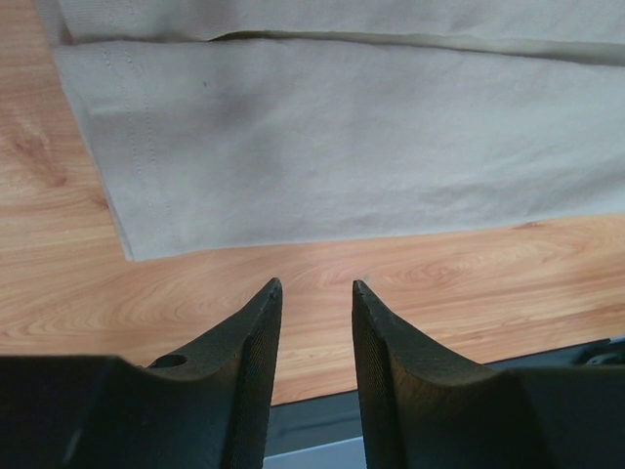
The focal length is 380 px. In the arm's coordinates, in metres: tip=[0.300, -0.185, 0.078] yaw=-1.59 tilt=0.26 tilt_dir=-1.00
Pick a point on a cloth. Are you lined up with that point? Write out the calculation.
Cloth: at (259, 141)
Going straight down, the gripper lands at: (290, 193)
Offset right in the picture ≈ -0.013 m
Offset up in the picture ≈ 0.032 m
Picture right, in the arm's axes = (cos(yaw), sin(yaw)) = (cos(-1.59), sin(-1.59)) = (-0.019, -1.000)
Picture up, in the arm's axes = (-sin(yaw), cos(yaw)) = (1.000, -0.019)
Move = offset right × picture right + offset up × picture up = -0.013 × (-0.019, -1.000) + 0.032 × (1.000, -0.019) = (0.032, 0.012) m
New position = tip + move = (0.300, -0.185) + (0.032, 0.012) = (0.332, -0.173) m
Distance to move = √(0.032² + 0.012²) = 0.034 m
Lined up (within 0.02 m)? 0.034 ≥ 0.02, so no
